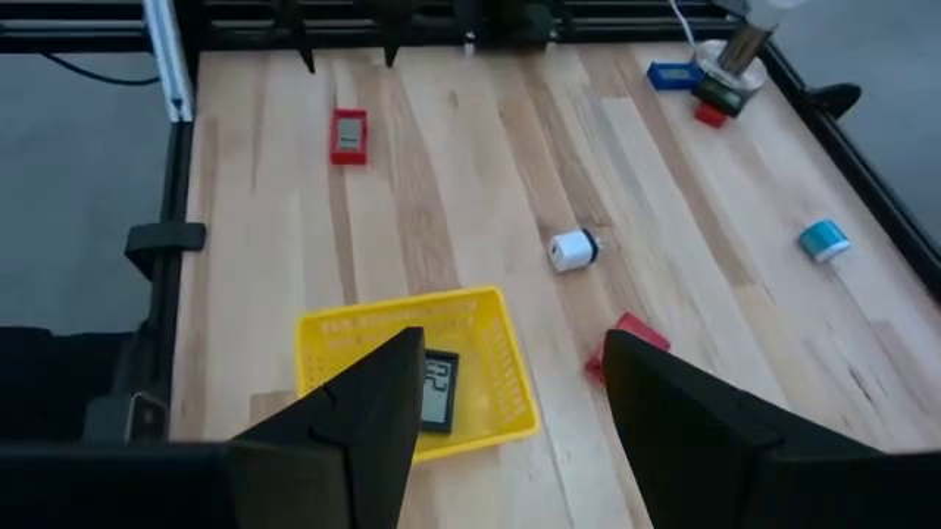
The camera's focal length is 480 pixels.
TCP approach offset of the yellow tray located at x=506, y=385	8in.
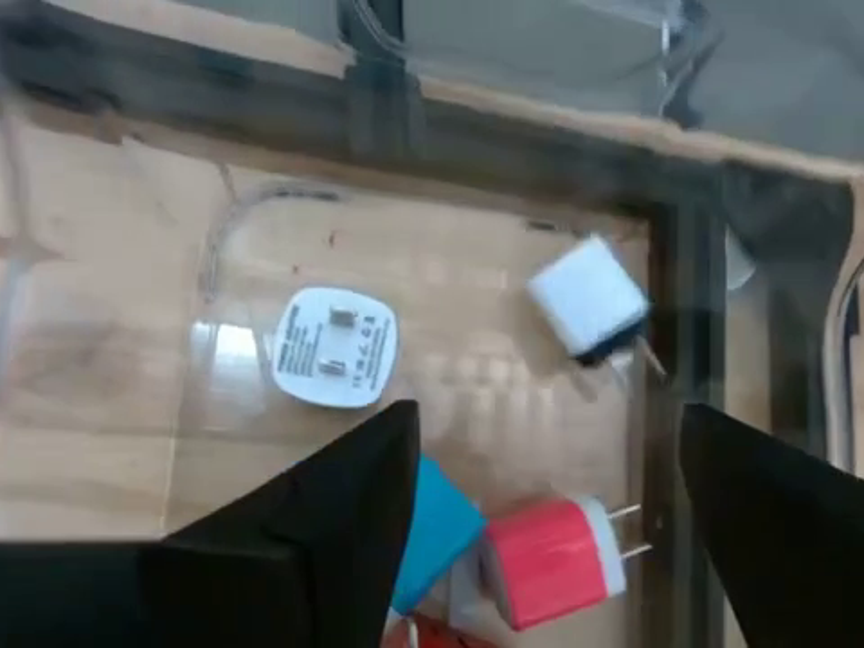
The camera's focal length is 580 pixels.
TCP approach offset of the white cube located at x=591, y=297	4in.
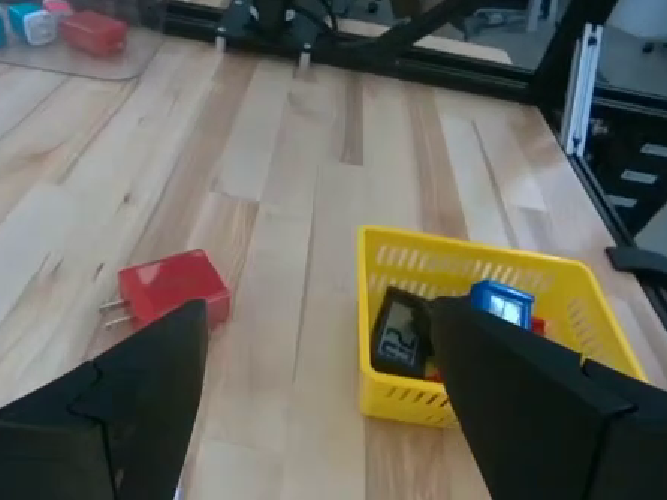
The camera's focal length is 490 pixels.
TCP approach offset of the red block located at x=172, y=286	7in.
